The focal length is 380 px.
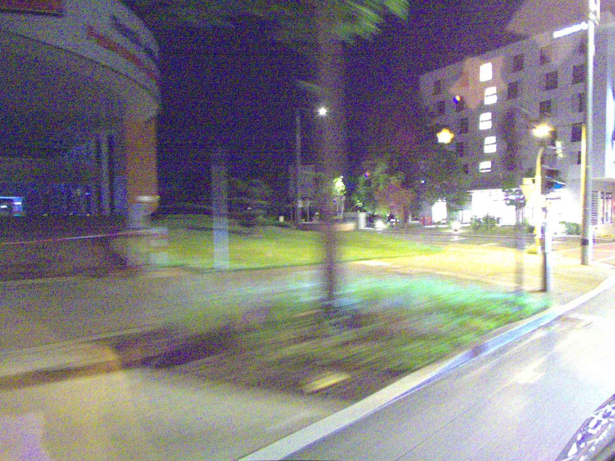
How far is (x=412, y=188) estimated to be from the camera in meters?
38.1

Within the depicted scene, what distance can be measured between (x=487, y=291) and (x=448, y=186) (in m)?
32.0

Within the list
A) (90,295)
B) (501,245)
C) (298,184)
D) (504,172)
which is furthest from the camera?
(504,172)

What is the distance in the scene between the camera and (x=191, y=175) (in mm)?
77519

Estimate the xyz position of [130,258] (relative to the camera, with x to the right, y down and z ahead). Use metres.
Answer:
(-4.54, 0.69, 9.68)

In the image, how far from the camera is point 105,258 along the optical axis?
9.99 meters

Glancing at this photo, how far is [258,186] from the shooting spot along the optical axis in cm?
1626

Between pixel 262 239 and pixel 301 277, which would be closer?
pixel 301 277

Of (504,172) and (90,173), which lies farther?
(90,173)

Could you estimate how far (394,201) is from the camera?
4150 cm

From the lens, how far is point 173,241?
13027mm

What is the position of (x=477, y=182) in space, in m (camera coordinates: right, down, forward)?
(21.03, -5.74, 47.88)

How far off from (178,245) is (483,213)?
35.0 metres

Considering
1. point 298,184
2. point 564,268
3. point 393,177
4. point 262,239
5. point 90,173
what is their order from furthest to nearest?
point 90,173 > point 393,177 > point 298,184 > point 262,239 > point 564,268

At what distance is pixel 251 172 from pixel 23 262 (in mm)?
52255

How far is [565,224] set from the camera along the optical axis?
3331 centimetres

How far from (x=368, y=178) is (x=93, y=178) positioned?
36.1m

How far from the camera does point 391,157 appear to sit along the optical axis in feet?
126

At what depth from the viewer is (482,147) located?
155 feet

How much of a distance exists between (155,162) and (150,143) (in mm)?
1945

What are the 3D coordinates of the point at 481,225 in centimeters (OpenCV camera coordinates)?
(1630, -47, 3637)

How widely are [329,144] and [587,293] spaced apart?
7471mm

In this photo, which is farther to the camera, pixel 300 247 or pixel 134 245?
pixel 300 247
